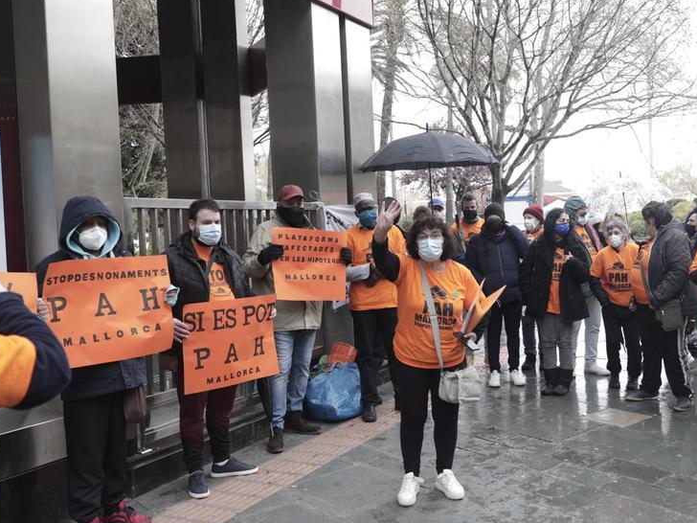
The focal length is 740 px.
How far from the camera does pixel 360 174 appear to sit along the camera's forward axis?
840 centimetres

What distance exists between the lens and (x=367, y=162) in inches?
327

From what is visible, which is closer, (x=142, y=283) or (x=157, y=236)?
(x=142, y=283)

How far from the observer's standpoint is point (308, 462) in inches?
225

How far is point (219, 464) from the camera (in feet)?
18.0

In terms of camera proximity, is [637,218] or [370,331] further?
[637,218]

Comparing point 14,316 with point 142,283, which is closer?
point 14,316

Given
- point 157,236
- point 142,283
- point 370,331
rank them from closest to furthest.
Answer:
point 142,283
point 157,236
point 370,331

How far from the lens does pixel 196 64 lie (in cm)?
991

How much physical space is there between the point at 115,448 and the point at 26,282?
1.09 meters

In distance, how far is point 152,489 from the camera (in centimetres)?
536

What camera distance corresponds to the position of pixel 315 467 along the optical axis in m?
5.57

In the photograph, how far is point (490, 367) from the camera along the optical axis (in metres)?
8.03

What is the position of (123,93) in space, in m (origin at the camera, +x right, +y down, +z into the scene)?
(-3.04, -2.30, 10.59)

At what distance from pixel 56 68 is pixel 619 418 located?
5.19 m

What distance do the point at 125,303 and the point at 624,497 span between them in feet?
10.9

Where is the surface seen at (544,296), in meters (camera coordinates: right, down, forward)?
(1.95, 0.35, 7.23)

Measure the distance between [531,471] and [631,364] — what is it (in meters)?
2.57

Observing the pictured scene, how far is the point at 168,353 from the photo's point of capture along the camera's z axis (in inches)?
201

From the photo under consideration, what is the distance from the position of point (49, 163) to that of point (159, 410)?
1892 mm

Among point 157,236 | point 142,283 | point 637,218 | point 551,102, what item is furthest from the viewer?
point 637,218

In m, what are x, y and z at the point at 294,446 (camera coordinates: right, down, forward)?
(-0.43, 1.51, 6.15)

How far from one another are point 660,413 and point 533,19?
8613mm
